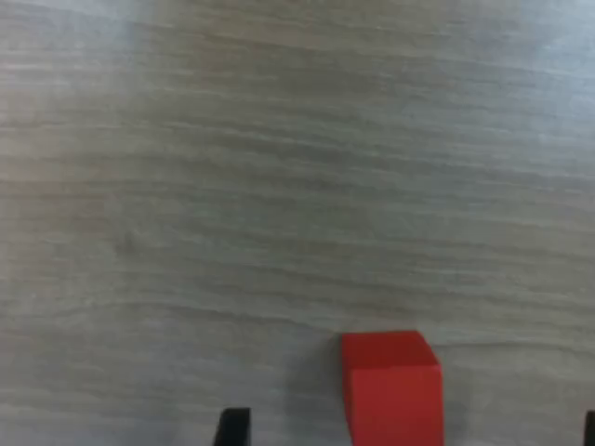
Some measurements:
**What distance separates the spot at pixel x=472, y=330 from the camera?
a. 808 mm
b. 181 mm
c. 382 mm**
b

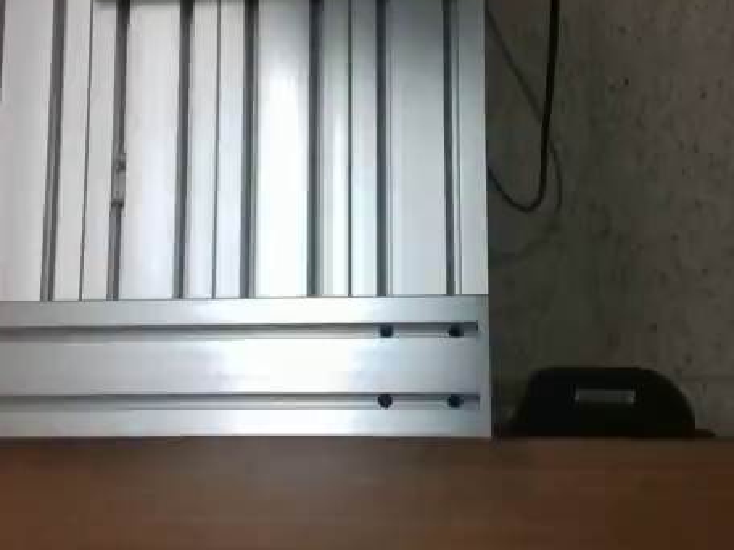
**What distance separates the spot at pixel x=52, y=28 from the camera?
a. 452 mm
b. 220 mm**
a

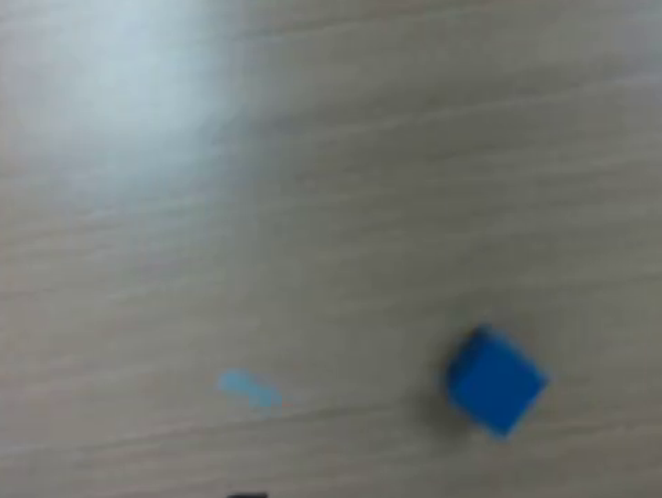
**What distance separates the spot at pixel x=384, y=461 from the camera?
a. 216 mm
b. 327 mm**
b

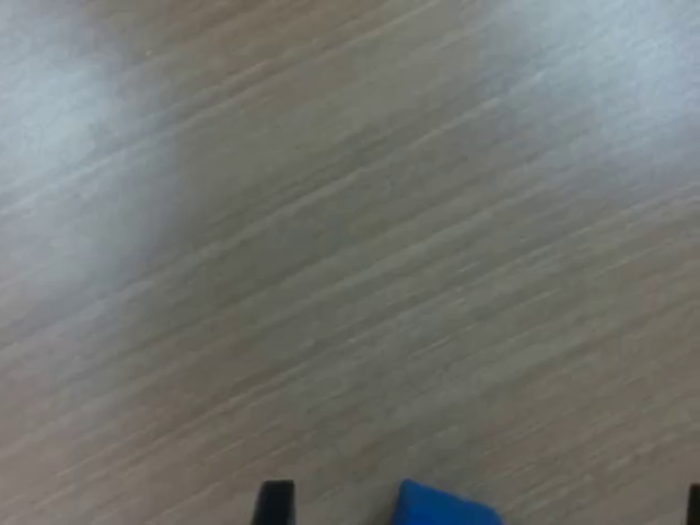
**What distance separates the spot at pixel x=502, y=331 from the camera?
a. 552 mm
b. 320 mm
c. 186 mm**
c

